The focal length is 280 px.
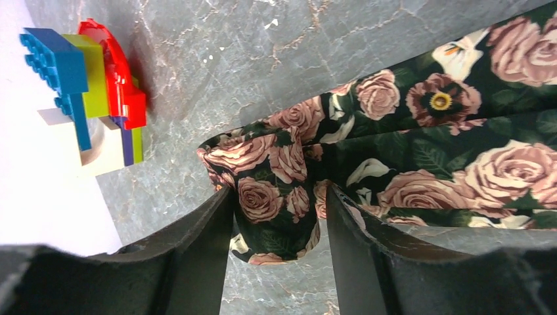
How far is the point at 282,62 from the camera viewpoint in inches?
6.05

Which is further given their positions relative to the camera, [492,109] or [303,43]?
[303,43]

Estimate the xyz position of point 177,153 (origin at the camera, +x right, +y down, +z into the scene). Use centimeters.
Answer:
(-9.8, -0.4, 26.1)

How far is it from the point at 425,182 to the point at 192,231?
0.292 feet

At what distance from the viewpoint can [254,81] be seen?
0.171m

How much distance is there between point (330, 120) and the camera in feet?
0.459

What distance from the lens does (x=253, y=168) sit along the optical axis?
118 millimetres

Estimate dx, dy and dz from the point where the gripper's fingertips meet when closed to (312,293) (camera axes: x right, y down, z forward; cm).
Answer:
(2.2, 7.5, 4.6)

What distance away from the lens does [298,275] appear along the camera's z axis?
19.8cm

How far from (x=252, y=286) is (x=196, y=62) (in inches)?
7.37

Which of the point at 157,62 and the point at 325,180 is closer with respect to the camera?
the point at 325,180

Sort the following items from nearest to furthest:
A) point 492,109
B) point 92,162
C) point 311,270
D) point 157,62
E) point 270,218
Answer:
point 492,109 → point 270,218 → point 311,270 → point 157,62 → point 92,162

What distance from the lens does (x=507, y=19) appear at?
0.299 feet

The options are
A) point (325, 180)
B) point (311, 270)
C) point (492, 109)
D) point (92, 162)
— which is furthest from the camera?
point (92, 162)

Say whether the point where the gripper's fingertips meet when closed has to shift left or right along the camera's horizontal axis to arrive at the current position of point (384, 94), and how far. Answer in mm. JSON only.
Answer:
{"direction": "right", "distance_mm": 44}

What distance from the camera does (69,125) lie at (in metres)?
0.241

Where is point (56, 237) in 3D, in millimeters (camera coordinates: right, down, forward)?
(-379, 132, 470)

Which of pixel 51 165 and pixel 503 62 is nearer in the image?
pixel 503 62

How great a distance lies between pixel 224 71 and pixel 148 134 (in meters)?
0.147

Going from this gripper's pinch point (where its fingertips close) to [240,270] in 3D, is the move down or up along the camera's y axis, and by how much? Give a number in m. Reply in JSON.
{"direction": "down", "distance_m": 0.079}

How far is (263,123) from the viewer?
168 mm

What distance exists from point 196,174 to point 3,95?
43.0 cm

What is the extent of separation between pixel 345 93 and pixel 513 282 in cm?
10.7

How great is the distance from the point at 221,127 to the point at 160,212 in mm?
178

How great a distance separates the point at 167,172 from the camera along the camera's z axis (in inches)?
11.23

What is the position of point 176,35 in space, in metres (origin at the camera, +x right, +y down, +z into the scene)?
(-0.079, -0.091, 0.209)

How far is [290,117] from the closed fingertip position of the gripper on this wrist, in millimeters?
42
